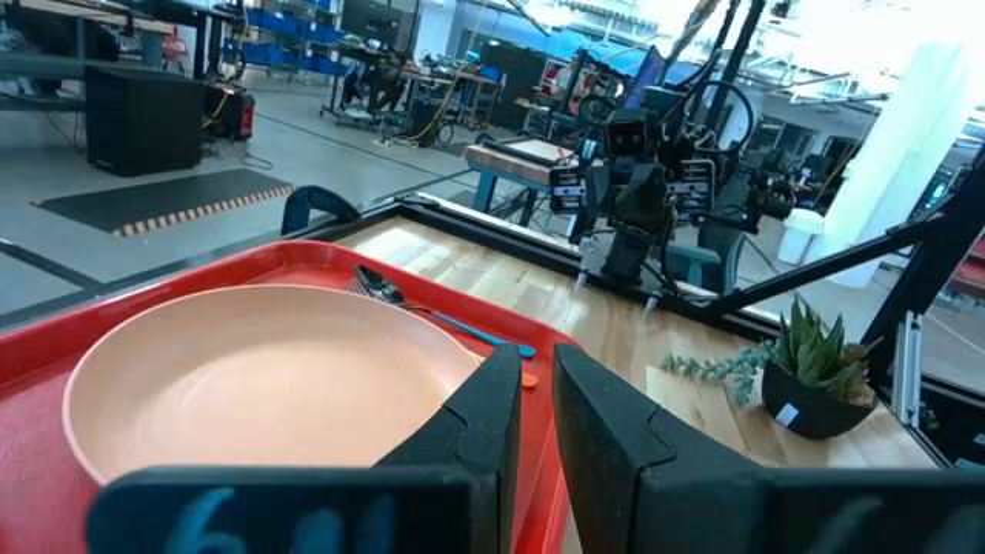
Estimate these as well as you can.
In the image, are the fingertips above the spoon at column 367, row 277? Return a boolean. False
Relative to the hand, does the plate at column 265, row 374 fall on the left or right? left
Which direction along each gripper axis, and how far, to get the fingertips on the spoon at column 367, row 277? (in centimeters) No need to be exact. left 14, down 11, forward 38
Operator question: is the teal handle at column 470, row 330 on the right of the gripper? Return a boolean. False
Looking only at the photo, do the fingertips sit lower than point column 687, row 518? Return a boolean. False
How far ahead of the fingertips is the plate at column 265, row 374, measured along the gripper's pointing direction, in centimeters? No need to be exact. 22
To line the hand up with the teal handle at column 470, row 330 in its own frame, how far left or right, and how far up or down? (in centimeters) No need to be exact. left 4, down 16
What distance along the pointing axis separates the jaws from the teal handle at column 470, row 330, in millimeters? 363
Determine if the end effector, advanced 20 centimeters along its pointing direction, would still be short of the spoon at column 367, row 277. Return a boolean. True
